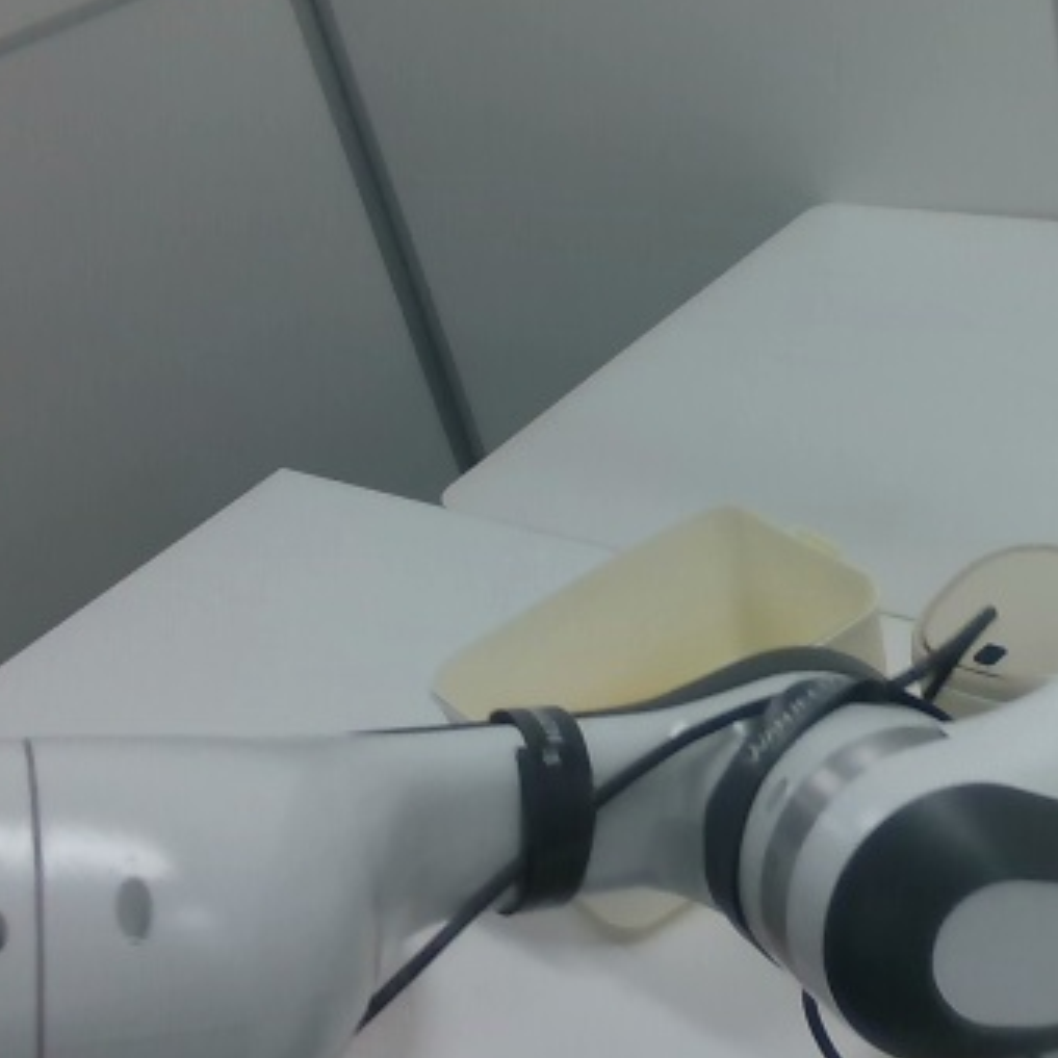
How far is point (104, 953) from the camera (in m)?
0.438
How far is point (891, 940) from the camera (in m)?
0.541
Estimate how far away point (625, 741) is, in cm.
62.6
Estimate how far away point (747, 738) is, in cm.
62.4
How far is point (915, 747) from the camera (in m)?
0.577
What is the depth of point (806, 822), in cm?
57.2
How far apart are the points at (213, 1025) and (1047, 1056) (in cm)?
27.9
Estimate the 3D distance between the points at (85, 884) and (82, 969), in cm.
1.9
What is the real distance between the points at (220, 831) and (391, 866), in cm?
7.4
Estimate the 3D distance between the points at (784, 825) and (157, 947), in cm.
20.3
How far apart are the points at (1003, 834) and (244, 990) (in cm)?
21.5
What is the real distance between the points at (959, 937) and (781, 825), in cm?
7.1
